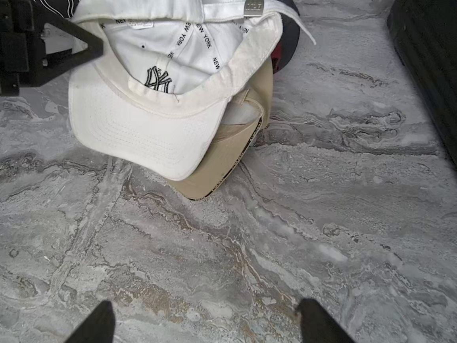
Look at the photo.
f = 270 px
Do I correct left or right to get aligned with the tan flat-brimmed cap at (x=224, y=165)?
right

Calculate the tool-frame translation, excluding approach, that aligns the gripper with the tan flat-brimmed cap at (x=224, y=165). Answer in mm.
right 15; down 57

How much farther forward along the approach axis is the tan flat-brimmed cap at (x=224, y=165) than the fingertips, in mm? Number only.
224

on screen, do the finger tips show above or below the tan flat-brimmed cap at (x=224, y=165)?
Below.

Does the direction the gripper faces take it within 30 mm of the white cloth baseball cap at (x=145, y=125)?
Nope.

